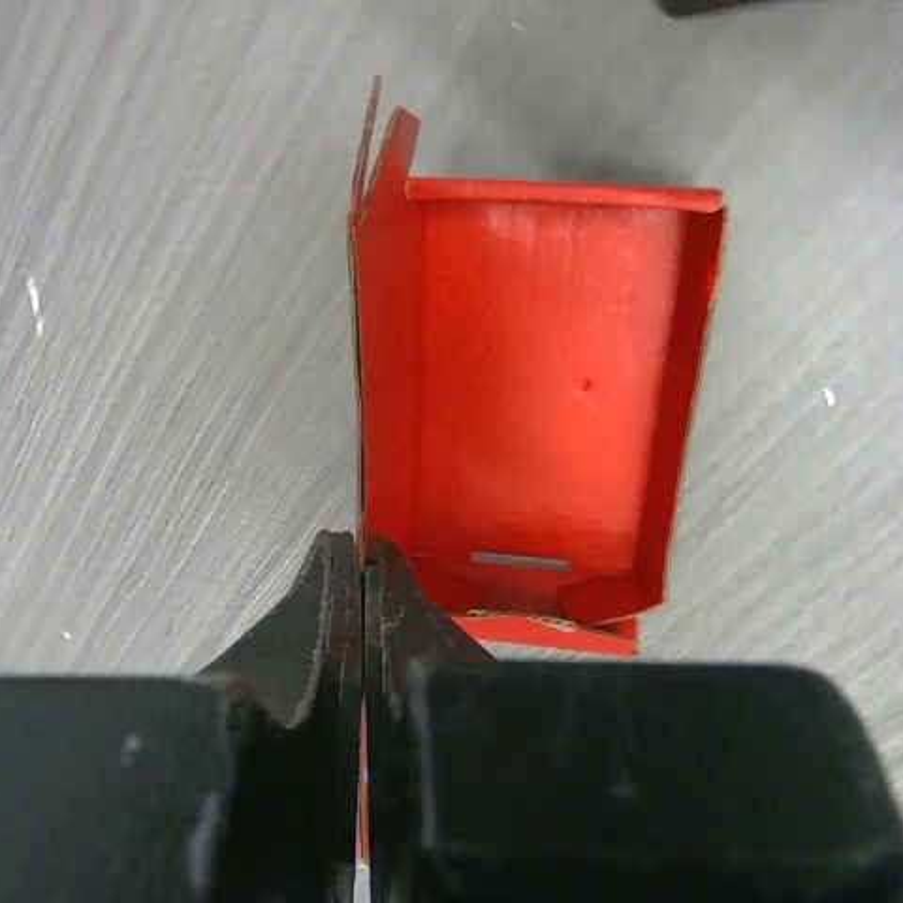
The left/right gap between the gripper fingers and the bright red thin-card paper box at pixel (546, 414) measures six centimetres to the right.
The forward distance from the fingertips along the gripper's axis to the bright red thin-card paper box at pixel (546, 414) is eight centimetres.
